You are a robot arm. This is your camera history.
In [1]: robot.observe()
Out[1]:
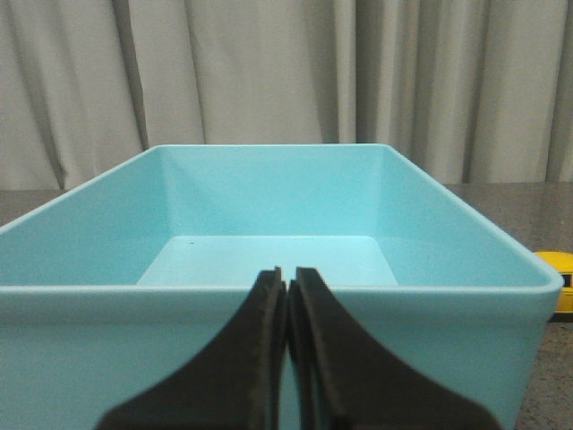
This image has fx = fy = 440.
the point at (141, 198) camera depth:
384 mm
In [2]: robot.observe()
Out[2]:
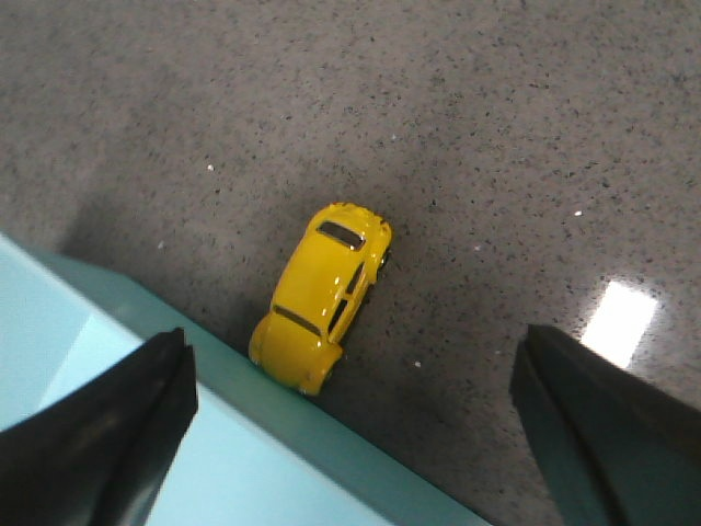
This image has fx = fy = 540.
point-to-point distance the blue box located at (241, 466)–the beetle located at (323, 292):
115 mm
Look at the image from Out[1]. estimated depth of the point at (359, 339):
82 mm
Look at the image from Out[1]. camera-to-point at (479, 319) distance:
153 mm
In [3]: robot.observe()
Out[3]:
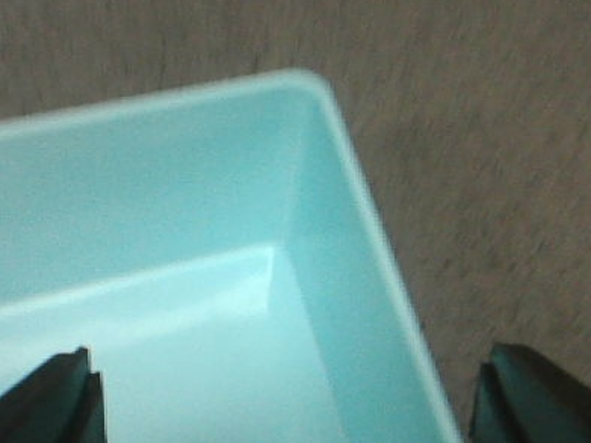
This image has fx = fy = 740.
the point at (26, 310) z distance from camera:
332 mm
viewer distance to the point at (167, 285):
343 mm
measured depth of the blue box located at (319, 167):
283 mm
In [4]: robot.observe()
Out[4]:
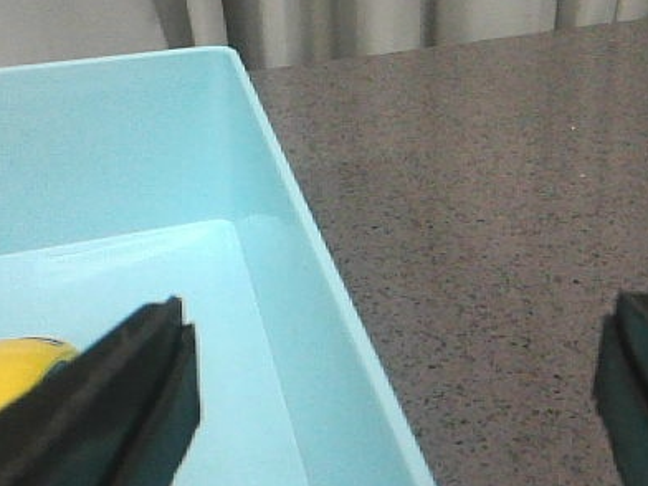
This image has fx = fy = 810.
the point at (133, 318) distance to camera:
105 mm
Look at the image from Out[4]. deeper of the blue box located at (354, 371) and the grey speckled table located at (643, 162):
the grey speckled table
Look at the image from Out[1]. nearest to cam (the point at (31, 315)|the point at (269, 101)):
the point at (31, 315)
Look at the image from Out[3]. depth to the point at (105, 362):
322 mm
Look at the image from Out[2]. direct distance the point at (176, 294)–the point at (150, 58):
167 mm
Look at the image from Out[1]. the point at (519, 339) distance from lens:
156 mm
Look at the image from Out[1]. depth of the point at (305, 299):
102 mm
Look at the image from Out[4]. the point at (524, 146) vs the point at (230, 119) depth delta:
105 mm
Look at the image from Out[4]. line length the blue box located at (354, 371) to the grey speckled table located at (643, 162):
353 mm
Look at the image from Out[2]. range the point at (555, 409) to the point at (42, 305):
295 mm
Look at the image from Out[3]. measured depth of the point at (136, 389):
317 mm
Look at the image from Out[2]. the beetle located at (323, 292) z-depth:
274 mm
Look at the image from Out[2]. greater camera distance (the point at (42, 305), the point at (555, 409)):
the point at (42, 305)
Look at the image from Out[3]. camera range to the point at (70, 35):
430 mm
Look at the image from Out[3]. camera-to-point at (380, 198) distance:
383 mm
